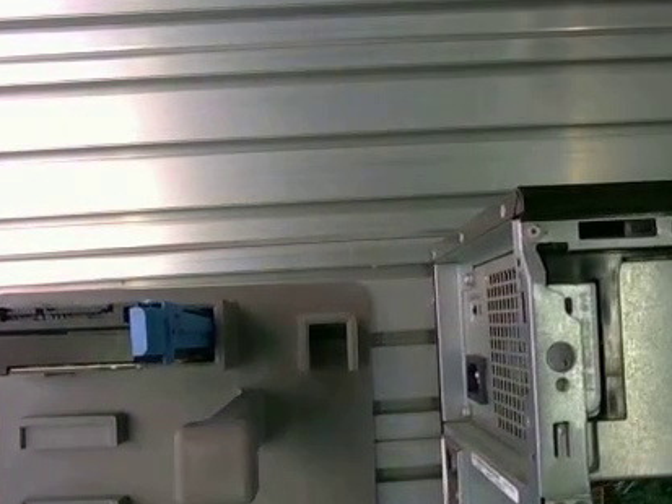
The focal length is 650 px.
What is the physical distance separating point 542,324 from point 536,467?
0.047 metres

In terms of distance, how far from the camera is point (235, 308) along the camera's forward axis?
0.364 m

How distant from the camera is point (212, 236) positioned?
38.2cm

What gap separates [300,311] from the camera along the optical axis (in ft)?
1.225

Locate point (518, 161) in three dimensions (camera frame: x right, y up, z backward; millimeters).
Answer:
(110, 54, -392)

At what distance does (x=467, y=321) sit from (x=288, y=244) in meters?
0.113

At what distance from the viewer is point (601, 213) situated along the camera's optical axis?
216 millimetres

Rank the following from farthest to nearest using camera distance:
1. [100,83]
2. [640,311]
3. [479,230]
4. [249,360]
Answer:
[100,83], [249,360], [479,230], [640,311]

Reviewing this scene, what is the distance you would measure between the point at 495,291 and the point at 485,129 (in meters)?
0.132

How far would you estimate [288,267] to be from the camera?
0.381 metres

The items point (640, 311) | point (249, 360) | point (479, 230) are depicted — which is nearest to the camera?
point (640, 311)

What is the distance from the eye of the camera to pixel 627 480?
0.217 metres

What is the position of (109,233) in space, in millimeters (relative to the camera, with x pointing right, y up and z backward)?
(-133, 11, -381)

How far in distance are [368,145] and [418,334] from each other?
0.381 feet

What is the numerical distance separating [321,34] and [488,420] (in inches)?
9.63

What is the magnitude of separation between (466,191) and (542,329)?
193mm

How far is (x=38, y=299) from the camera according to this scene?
0.371m

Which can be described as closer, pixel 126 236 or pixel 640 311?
pixel 640 311

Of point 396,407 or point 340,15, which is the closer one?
point 396,407

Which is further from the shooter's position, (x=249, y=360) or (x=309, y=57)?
(x=309, y=57)

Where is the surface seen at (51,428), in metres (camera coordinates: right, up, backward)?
(-0.160, -0.099, -0.352)

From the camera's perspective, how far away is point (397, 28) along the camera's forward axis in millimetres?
400

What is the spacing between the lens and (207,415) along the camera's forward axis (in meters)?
0.361
